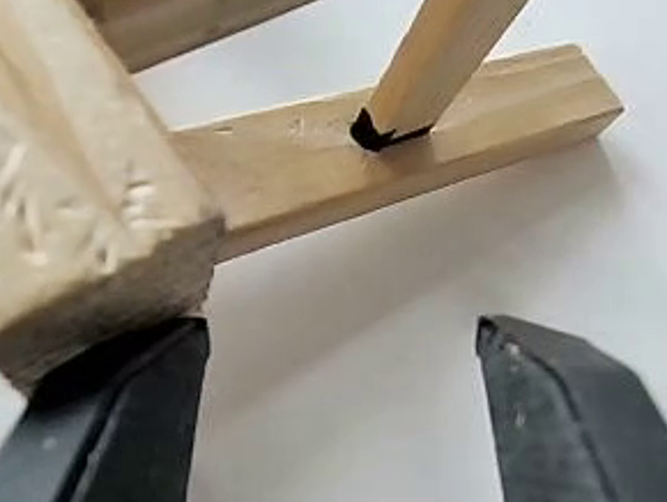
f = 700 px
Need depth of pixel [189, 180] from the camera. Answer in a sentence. The camera's distance to pixel [189, 180] comes out to 3.1 in.
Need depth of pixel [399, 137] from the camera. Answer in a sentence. The camera's distance to pixel [399, 137] comes out to 7.8 in.
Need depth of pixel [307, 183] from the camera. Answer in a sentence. The camera's distance to pixel [307, 183] comes out to 7.4 in.
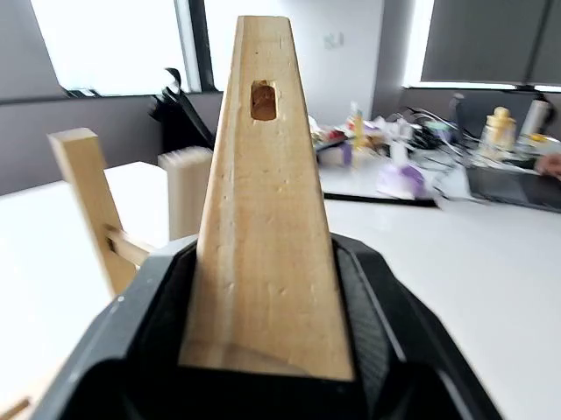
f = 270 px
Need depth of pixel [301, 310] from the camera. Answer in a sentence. The camera's distance to pixel [301, 310] comes out to 2.7 in.
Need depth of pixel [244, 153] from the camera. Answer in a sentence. The camera's distance to pixel [244, 153] comes out to 3.9 in.
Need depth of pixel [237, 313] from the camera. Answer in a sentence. The camera's distance to pixel [237, 313] comes out to 2.7 in.
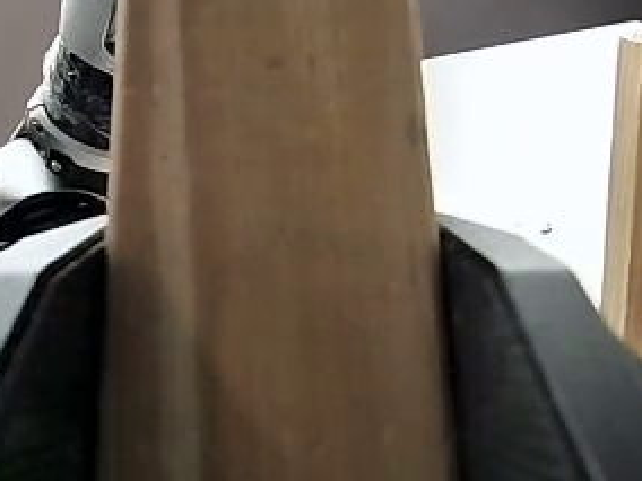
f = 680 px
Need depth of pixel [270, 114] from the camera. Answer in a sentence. The camera's distance to pixel [270, 114] comes out to 3.5 in.
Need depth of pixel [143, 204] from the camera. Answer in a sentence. The camera's distance to pixel [143, 204] comes out to 3.4 in.
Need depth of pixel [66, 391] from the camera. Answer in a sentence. The camera's distance to pixel [66, 391] comes out to 2.9 in.
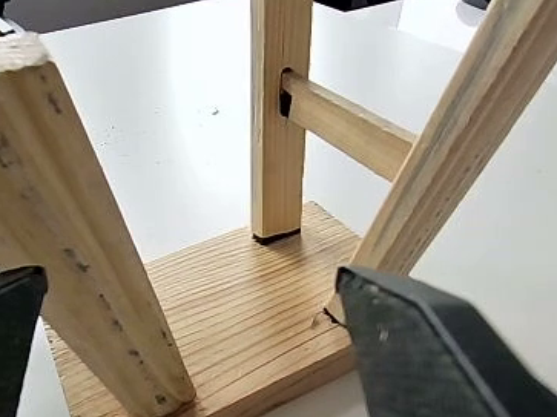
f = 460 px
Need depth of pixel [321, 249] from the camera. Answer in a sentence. The camera's distance to pixel [321, 249] comes out to 13.1 in.
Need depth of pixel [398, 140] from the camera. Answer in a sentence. The camera's distance to pixel [398, 140] comes out to 8.2 in.
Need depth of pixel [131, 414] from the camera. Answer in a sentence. The camera's distance to pixel [131, 414] comes out to 8.4 in.
